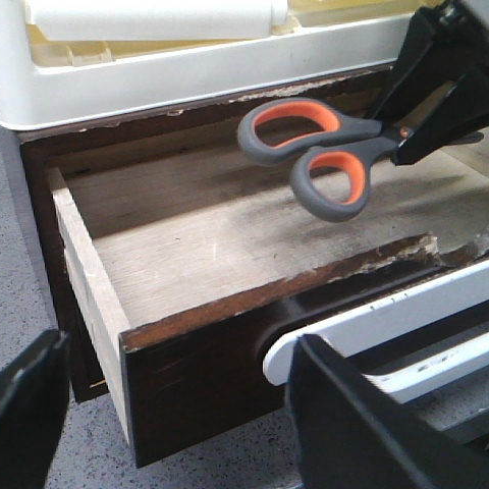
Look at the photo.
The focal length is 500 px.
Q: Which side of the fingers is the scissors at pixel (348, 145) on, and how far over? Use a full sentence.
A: The off-center distance of the scissors at pixel (348, 145) from the gripper centerline is 9.0cm to the right.
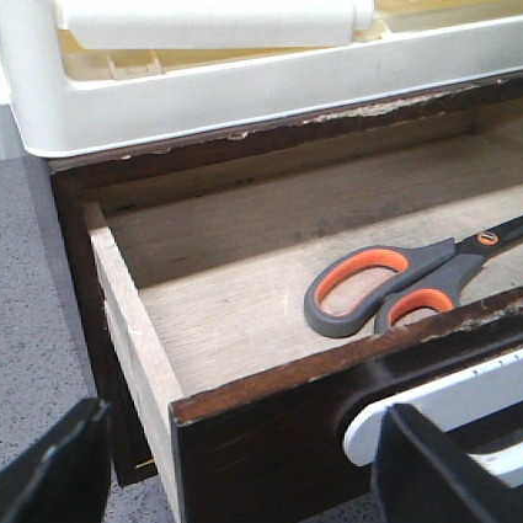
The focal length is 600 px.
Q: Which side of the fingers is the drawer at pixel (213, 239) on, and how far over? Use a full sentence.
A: The off-center distance of the drawer at pixel (213, 239) from the gripper centerline is 1.5cm to the left.
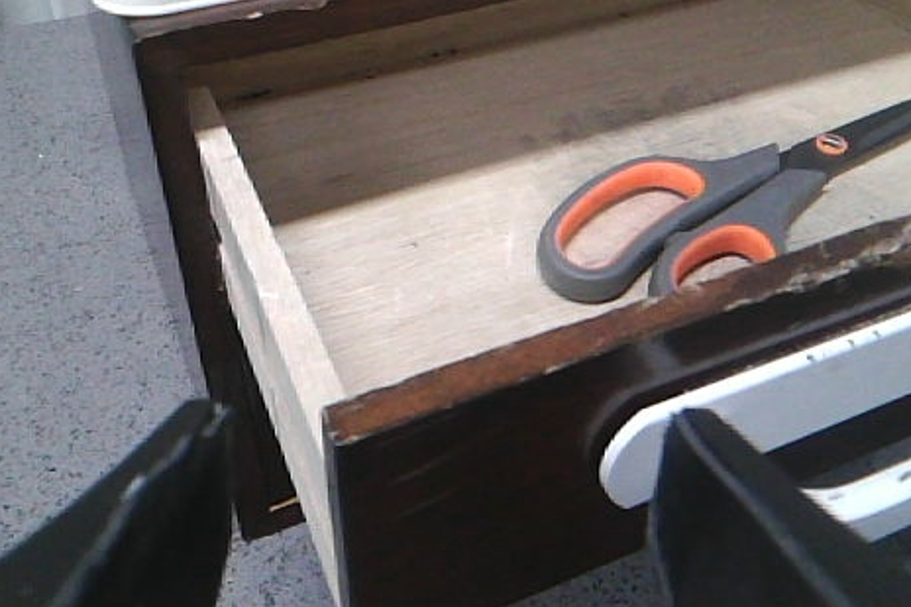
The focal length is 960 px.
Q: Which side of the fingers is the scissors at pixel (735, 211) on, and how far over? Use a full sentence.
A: The off-center distance of the scissors at pixel (735, 211) from the gripper centerline is 9.3cm to the right.
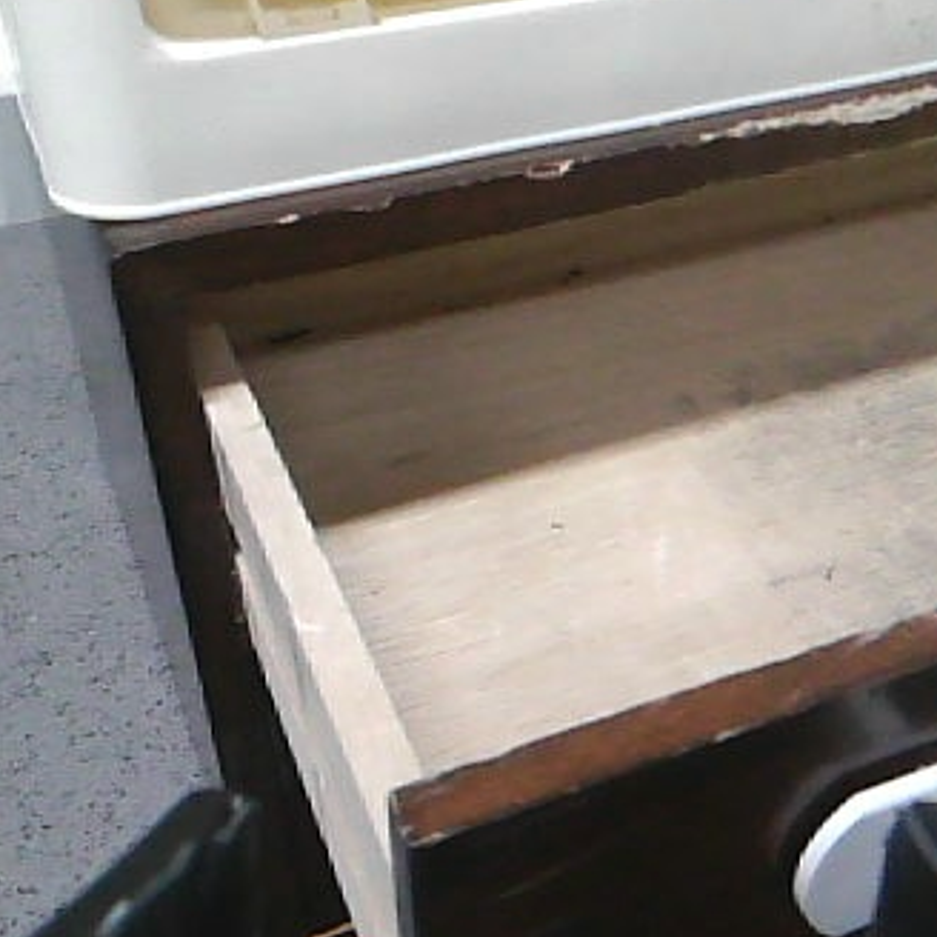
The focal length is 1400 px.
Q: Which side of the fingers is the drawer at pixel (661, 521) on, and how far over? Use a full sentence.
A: The off-center distance of the drawer at pixel (661, 521) from the gripper centerline is 2.3cm to the right.
